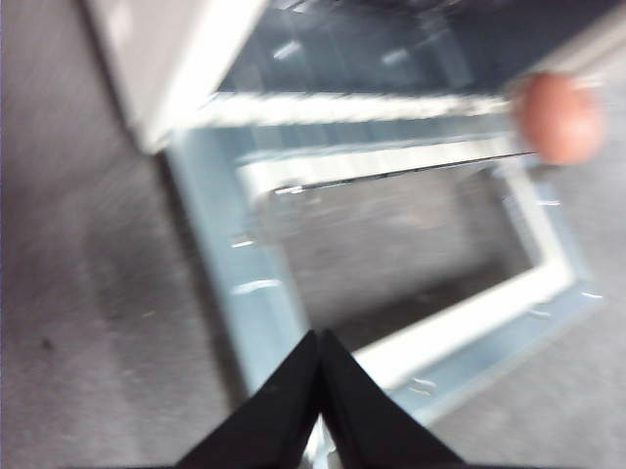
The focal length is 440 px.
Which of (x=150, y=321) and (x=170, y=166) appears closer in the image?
(x=150, y=321)

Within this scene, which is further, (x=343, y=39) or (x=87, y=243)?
(x=343, y=39)

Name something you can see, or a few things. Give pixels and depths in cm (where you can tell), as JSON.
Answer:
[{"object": "door", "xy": [391, 245], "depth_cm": 30.4}, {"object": "egg", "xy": [559, 117]}]

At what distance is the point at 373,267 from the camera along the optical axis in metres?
0.289

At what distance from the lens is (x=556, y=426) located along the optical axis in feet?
1.099

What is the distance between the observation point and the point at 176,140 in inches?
8.04

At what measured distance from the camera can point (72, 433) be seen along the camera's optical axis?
17.6 centimetres

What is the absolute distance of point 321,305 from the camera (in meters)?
0.258

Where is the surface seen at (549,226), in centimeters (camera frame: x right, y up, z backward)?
(17.7, 0.7, -34.6)

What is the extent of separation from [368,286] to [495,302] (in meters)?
0.078

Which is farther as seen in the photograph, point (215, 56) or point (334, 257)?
point (334, 257)

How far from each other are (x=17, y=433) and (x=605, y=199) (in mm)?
569

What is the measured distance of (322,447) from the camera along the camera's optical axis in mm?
180

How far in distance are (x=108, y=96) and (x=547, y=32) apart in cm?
30.0

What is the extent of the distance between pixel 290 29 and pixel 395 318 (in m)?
0.206

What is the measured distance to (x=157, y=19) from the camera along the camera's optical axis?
6.19 inches

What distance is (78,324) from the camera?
190 millimetres

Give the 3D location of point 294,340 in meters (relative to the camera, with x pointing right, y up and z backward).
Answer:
(-0.011, -0.047, -0.199)
